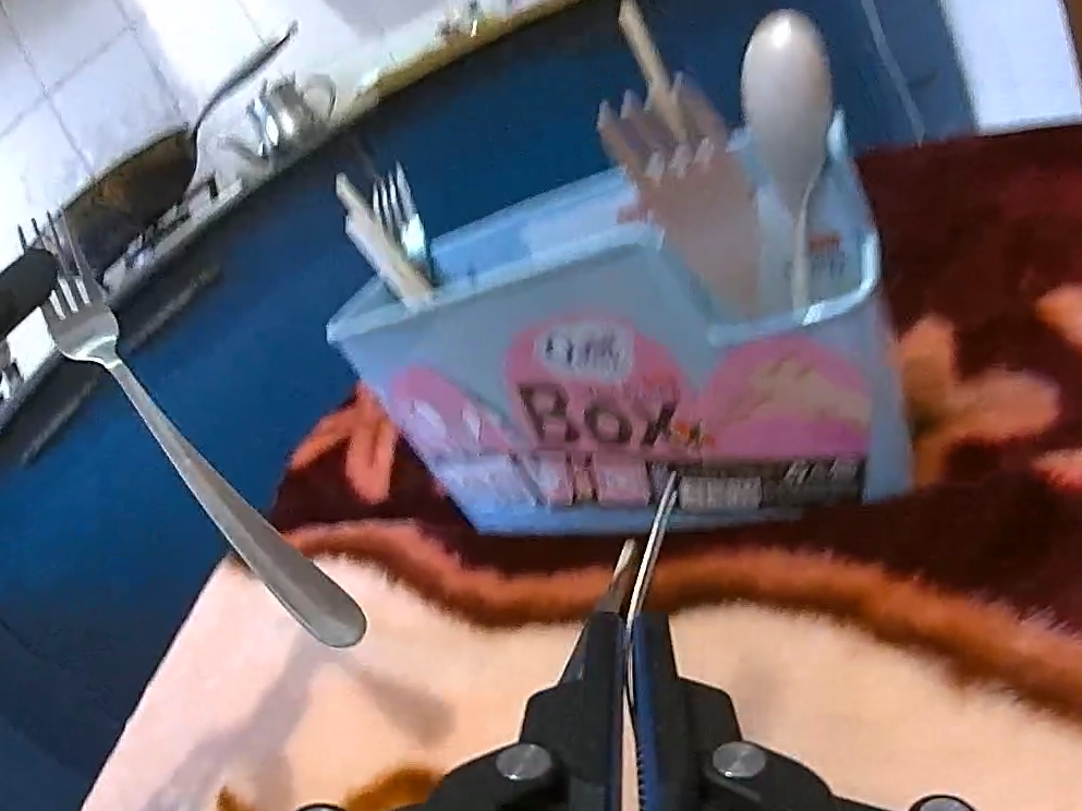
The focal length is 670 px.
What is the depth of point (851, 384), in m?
0.179
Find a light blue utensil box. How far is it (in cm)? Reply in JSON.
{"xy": [618, 380], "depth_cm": 19.8}
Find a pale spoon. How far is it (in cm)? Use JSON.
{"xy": [787, 86], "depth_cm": 17.0}
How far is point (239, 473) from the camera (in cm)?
71.9
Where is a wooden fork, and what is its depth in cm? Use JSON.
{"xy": [694, 206], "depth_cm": 14.9}
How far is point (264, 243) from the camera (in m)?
0.648
